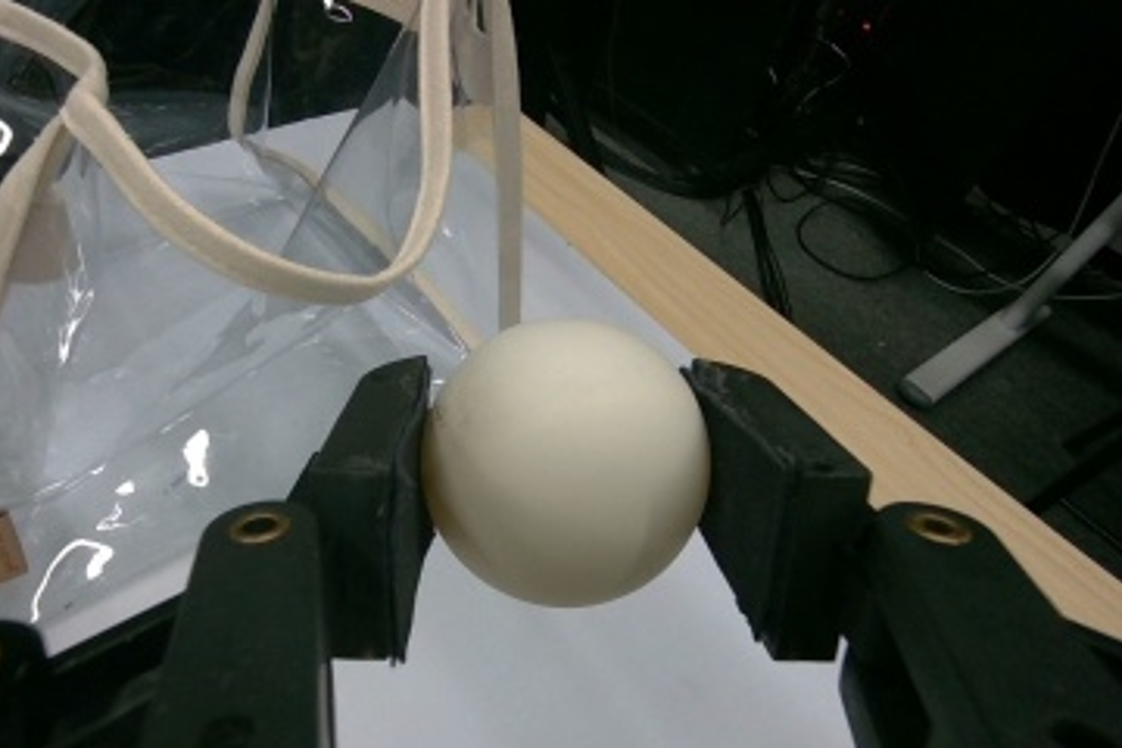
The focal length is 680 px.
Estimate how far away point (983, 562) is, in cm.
6.3
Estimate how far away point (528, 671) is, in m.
0.26
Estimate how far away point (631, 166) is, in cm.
160.6
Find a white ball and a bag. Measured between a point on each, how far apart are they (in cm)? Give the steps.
White ball: at (565, 469), depth ≈ 8.2 cm
Bag: at (278, 116), depth ≈ 39.5 cm
Offset in the image plane ≈ 21.3 cm
Depth offset = 39.5 − 8.2 = 31.3 cm
Distance = √(offset in the image plane² + depth offset²) = √(21.3² + 31.3²) = 37.9 cm
